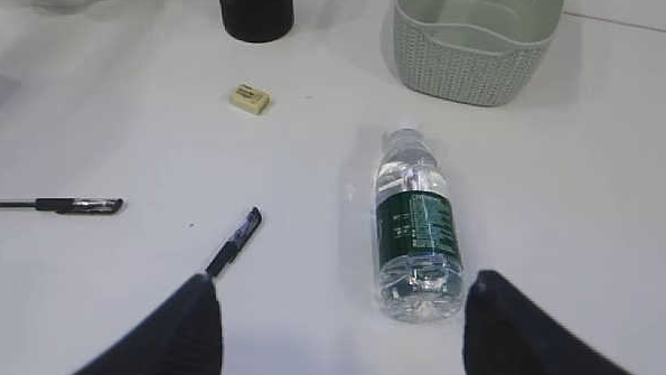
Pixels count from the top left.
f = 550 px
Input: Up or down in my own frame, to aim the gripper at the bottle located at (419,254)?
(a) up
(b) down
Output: b
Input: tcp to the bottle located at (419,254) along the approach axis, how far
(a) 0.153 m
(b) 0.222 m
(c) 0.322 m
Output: b
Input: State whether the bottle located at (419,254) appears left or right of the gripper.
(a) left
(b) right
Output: b
